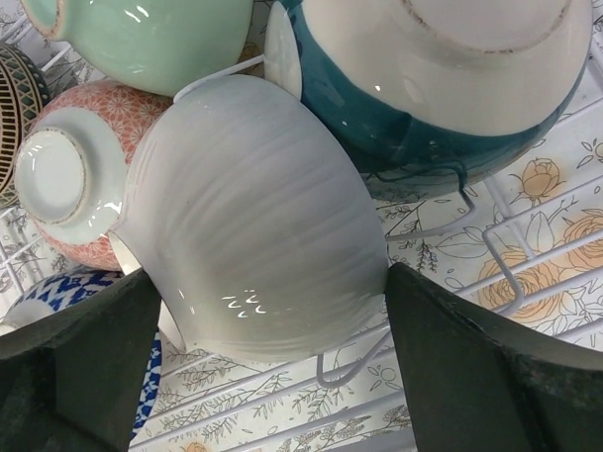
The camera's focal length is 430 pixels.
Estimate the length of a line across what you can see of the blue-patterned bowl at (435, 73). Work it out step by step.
Real span ≈ 8.9 cm
Edges: (286, 89), (574, 89)
Span in pixels = 574 − 286 = 288 px
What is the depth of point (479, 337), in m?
0.081
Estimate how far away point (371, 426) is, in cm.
25.0
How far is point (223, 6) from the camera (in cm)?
16.0
